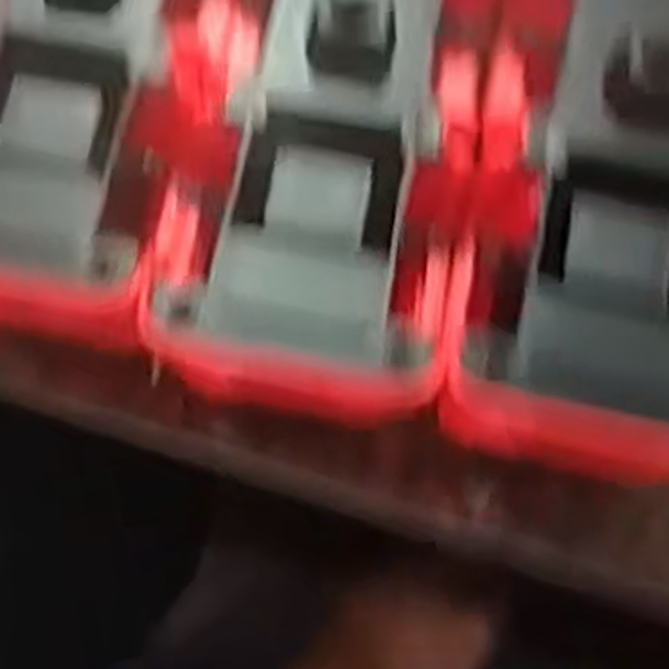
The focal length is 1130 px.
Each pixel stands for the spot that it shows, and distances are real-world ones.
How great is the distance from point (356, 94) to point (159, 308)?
82 mm

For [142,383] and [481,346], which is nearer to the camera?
[481,346]

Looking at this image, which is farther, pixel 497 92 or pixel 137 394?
pixel 137 394

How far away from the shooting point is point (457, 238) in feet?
0.98

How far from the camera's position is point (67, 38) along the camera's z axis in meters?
0.31

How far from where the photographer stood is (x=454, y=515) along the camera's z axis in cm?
37.5

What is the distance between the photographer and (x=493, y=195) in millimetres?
306

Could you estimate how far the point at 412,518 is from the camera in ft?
1.24

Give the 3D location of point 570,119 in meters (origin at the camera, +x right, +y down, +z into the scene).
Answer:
(0.064, -0.059, 0.313)

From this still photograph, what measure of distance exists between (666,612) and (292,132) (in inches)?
7.56

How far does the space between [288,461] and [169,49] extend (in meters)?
0.14

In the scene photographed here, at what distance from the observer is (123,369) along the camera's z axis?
1.216ft

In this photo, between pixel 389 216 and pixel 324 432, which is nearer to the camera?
pixel 389 216

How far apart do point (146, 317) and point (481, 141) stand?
10.4cm

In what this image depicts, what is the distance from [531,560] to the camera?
37.8cm

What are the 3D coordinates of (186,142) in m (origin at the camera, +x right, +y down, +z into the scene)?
(-0.041, -0.053, 0.306)

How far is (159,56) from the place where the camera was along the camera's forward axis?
0.31 metres

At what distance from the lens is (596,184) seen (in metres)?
0.31

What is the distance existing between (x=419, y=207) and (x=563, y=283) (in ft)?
0.14

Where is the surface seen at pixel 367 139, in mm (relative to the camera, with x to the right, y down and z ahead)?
(9, -53, 309)
